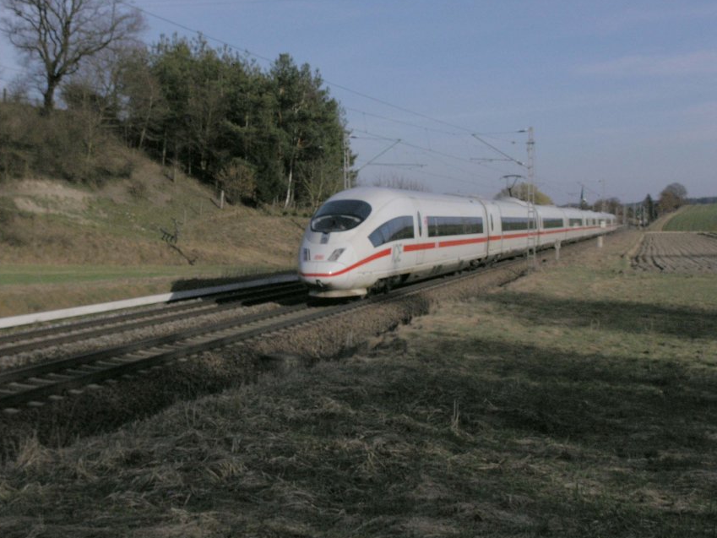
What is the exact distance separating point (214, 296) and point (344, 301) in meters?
4.43

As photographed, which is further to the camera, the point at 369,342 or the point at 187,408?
the point at 369,342

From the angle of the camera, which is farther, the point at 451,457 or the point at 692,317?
the point at 692,317

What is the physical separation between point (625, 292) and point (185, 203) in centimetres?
3827

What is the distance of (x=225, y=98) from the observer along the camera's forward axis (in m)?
60.2

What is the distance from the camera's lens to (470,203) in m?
29.4

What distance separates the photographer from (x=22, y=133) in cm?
4484

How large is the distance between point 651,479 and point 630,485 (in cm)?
26

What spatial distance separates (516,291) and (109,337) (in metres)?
12.2

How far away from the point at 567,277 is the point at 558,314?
11067 mm

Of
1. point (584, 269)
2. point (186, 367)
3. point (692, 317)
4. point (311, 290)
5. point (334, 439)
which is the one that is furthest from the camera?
point (584, 269)

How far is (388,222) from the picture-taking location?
19.8m

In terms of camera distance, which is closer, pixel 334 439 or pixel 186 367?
pixel 334 439

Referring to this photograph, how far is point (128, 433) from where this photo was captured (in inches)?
279

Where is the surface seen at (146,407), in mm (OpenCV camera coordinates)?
(-2925, 1912, 9978)

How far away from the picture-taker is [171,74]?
62.3 m

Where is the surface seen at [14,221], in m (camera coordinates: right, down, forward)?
(-16.19, -2.23, 34.06)

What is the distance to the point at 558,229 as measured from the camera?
4964 cm

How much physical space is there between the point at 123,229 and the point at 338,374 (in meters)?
34.9

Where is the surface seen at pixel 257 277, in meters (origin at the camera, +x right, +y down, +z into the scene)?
(-3.97, 0.33, 28.36)

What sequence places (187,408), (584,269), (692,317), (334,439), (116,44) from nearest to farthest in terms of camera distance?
(334,439) < (187,408) < (692,317) < (584,269) < (116,44)

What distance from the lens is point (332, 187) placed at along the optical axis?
58.1 meters

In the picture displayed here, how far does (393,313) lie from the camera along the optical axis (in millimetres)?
18720
